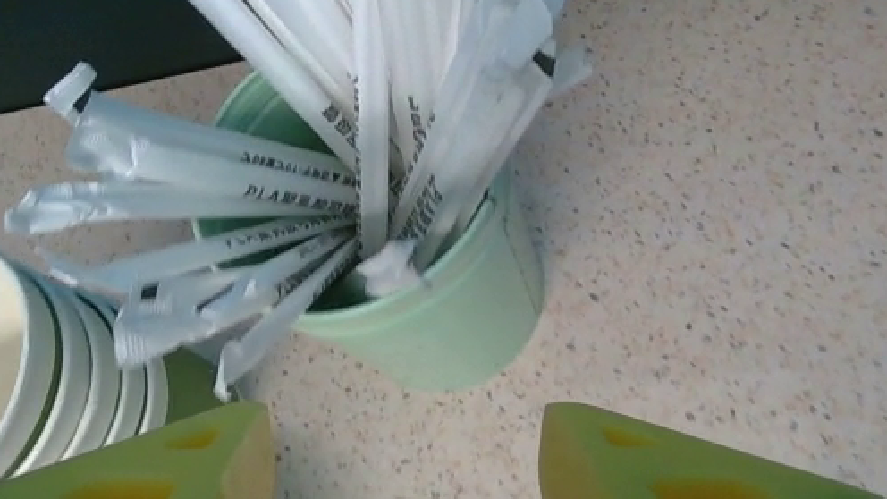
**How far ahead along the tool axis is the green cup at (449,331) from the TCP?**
13.0 cm forward.

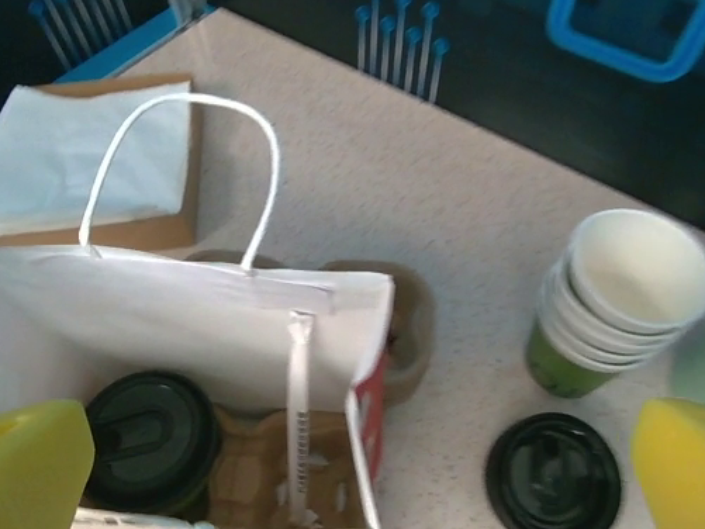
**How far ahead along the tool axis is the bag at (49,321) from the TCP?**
19.4 cm forward.

